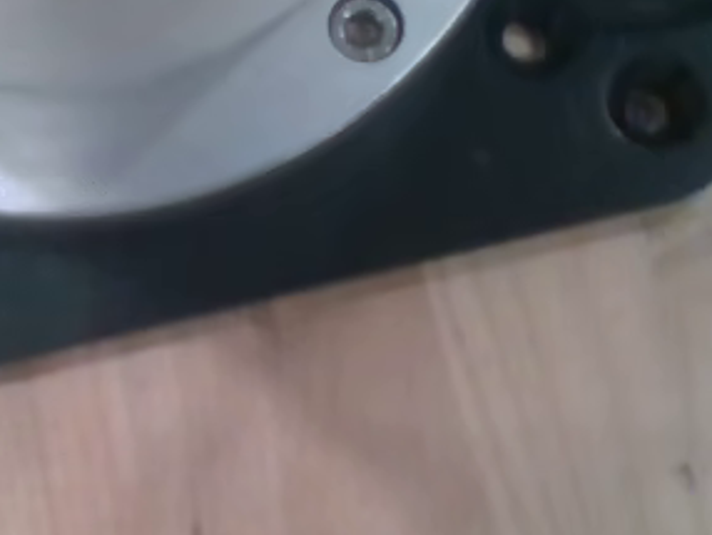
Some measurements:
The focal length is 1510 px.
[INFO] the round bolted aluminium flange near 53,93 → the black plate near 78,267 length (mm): 23
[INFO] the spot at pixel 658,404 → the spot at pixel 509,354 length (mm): 19
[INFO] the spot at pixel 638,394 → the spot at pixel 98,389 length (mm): 67
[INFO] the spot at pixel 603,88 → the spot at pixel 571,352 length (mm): 33
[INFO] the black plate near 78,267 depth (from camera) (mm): 185
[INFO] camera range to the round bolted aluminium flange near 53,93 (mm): 175
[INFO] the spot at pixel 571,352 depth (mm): 194
